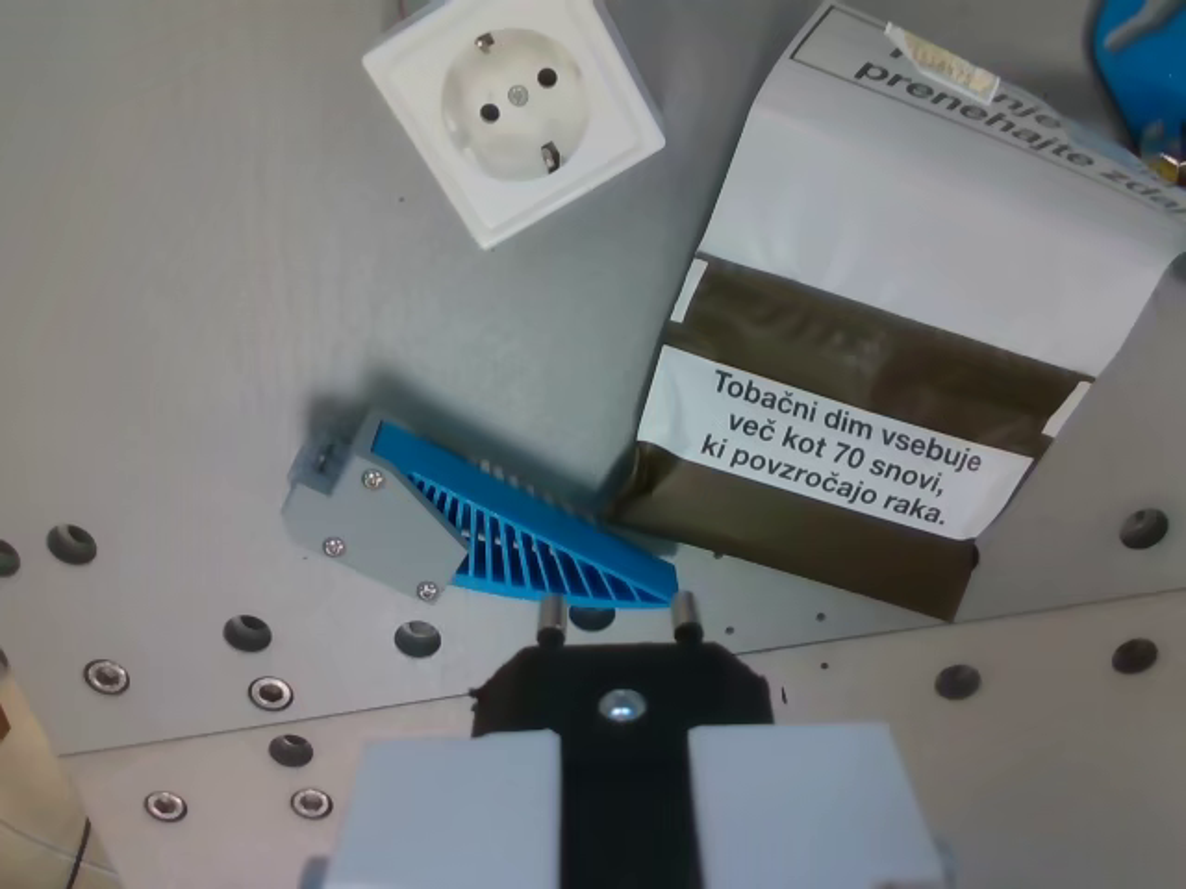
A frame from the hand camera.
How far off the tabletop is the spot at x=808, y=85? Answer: 2.7 centimetres
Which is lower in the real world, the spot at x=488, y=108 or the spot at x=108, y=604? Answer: The spot at x=108, y=604
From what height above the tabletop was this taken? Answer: 36.6 centimetres
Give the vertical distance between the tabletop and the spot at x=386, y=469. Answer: 4.1 centimetres
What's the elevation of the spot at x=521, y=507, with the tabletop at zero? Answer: 2.2 centimetres
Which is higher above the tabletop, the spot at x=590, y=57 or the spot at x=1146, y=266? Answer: The spot at x=590, y=57
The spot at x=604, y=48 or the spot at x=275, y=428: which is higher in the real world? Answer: The spot at x=604, y=48
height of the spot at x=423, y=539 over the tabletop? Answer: 4.2 centimetres
